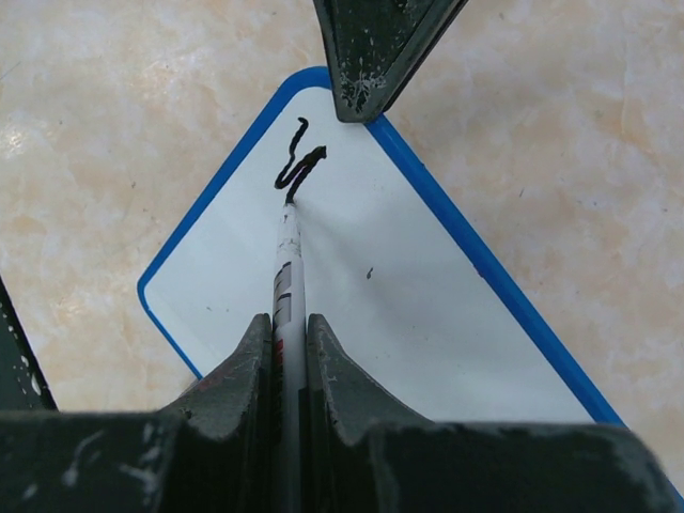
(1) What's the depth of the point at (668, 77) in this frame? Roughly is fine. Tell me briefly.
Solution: The point at (668, 77) lies at roughly 0.36 metres from the camera.
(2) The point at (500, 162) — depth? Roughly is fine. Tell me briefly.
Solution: The distance from the camera to the point at (500, 162) is 0.34 metres.
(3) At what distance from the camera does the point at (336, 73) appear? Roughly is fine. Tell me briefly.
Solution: The range from the camera to the point at (336, 73) is 0.14 metres.
